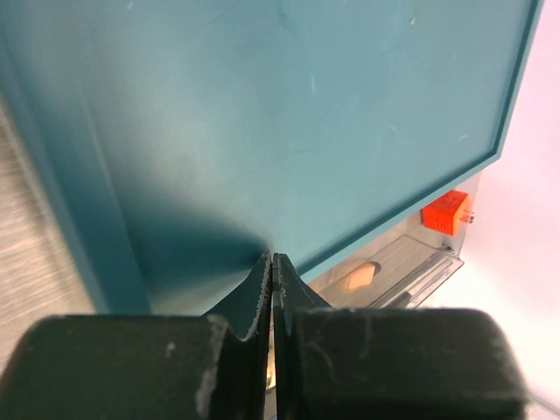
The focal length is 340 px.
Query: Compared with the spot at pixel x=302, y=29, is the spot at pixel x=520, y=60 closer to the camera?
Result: No.
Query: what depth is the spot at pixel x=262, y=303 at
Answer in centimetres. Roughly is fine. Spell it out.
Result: Nine centimetres.
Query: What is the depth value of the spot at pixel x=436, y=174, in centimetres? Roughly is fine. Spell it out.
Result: Twenty-three centimetres.
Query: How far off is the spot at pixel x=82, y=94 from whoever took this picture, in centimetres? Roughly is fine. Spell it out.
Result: Nine centimetres.
